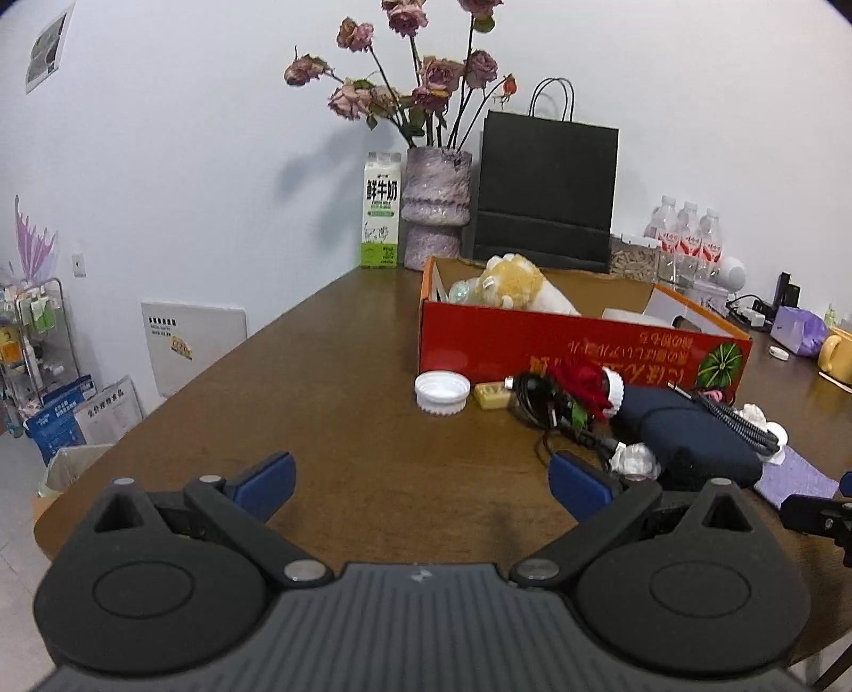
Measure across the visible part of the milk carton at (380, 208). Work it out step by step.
Real size: about 7.0 cm
Endpoints: (363, 208), (399, 210)
Size in the image = sqrt((399 - 363)^2 + (210 - 208)^2) = 36 px
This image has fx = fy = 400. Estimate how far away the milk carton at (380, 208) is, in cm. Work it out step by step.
Distance = focal length * real size / size in the image = 400 * 7.0 / 36 = 77.8 cm
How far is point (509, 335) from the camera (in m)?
0.30
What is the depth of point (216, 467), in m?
0.22
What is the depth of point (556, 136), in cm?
62.7
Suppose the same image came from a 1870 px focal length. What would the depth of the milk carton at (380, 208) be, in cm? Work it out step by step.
Distance = focal length * real size / size in the image = 1870 * 7.0 / 36 = 363.6 cm
